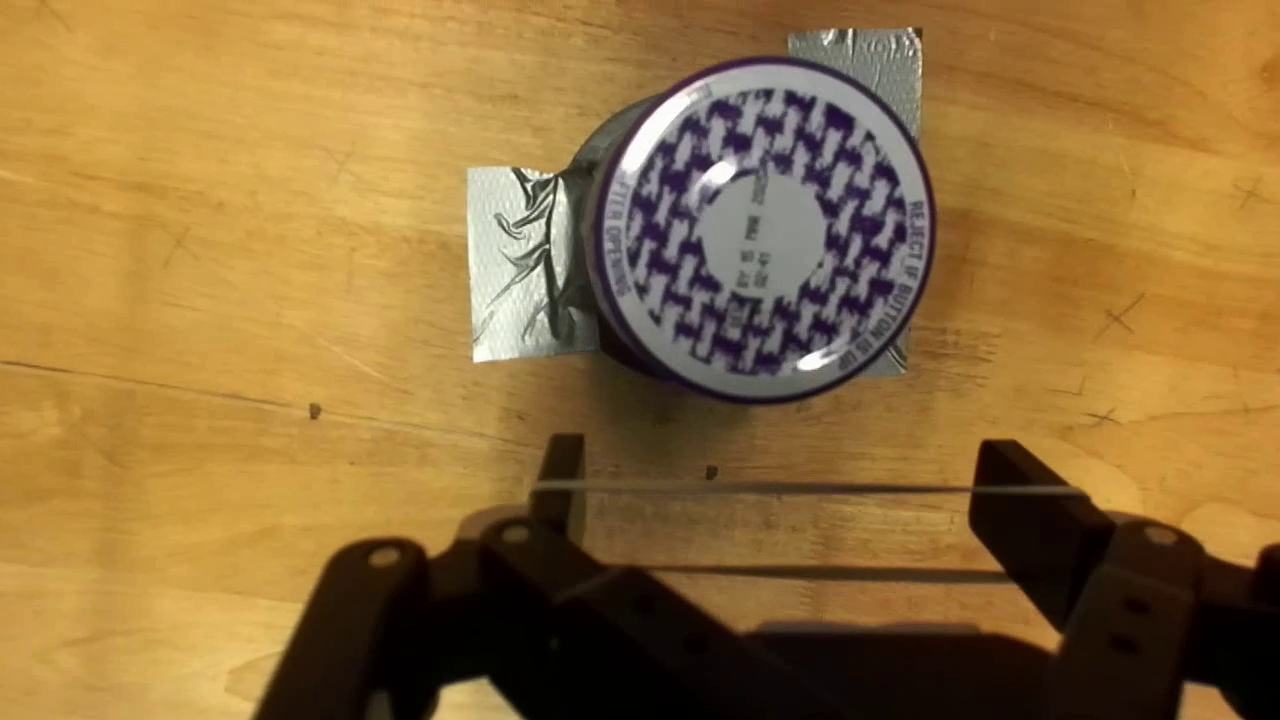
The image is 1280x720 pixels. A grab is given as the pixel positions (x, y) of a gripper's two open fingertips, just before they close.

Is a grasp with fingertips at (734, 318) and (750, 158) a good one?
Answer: No

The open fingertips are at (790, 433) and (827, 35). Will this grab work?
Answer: Yes

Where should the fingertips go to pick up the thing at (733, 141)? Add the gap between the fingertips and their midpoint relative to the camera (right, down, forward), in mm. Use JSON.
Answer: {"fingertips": [[720, 36], [755, 426]], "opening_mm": 85, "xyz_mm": [21, -28, 162]}

